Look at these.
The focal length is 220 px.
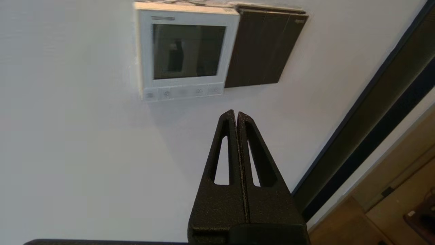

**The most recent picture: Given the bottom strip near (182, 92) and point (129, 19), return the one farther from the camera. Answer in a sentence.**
The bottom strip near (182, 92) is the farther one.

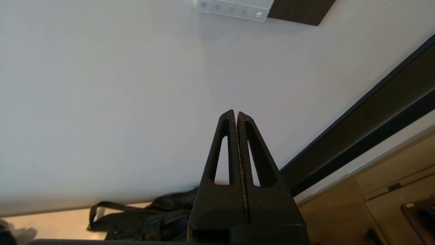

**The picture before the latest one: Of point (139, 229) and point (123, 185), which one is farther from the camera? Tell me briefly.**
Probably point (139, 229).

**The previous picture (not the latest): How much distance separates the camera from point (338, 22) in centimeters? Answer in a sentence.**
The camera is 27.0cm from point (338, 22).

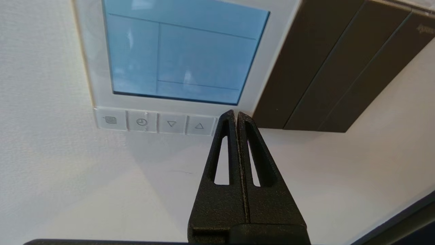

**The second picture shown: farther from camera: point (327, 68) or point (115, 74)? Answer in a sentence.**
It would be point (327, 68).

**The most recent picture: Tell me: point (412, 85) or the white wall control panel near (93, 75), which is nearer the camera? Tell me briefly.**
Going with the white wall control panel near (93, 75).

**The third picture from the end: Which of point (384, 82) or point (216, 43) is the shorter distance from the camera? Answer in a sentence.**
The nearer one is point (216, 43).

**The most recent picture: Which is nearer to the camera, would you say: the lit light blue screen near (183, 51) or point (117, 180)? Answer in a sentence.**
That's the lit light blue screen near (183, 51).

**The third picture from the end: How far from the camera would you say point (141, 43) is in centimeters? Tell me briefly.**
Roughly 17.7cm from the viewpoint.

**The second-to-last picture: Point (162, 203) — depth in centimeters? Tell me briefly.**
72.4cm.

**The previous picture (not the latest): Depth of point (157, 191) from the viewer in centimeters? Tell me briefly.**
Depth: 65.3cm.

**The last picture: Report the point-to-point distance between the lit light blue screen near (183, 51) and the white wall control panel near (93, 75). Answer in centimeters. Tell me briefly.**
Around 4.1cm.

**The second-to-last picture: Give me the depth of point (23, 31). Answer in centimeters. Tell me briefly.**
22.5cm.

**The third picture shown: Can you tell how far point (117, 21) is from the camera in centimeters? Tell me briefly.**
Estimated at 8.3cm.

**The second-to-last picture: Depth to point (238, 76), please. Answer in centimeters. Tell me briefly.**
Roughly 34.6cm.

